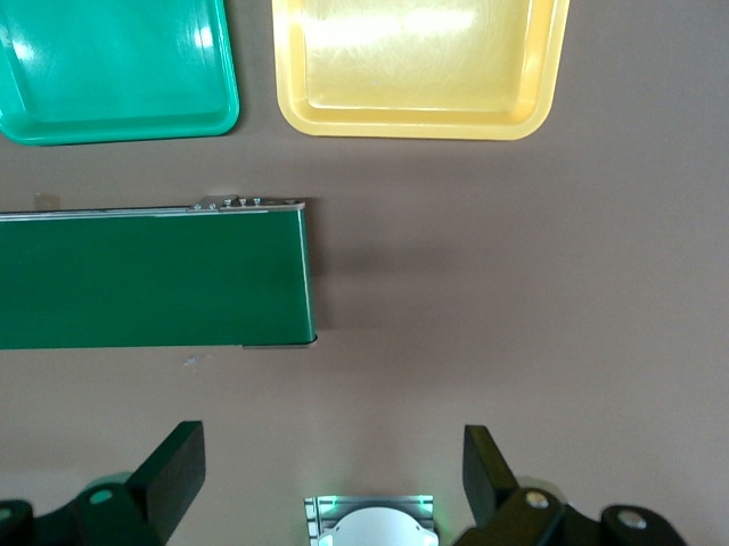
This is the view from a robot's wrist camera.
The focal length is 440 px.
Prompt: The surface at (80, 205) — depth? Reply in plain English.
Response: The surface at (80, 205) appears at a camera distance of 50.2 centimetres.

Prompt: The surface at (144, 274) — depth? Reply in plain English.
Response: The surface at (144, 274) appears at a camera distance of 45.6 centimetres.

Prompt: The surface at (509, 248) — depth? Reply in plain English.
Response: The surface at (509, 248) appears at a camera distance of 50.9 centimetres.

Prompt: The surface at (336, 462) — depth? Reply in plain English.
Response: The surface at (336, 462) appears at a camera distance of 64.8 centimetres.

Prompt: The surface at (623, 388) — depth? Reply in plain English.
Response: The surface at (623, 388) appears at a camera distance of 58.4 centimetres.

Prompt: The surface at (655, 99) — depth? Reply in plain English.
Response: The surface at (655, 99) appears at a camera distance of 44.2 centimetres.

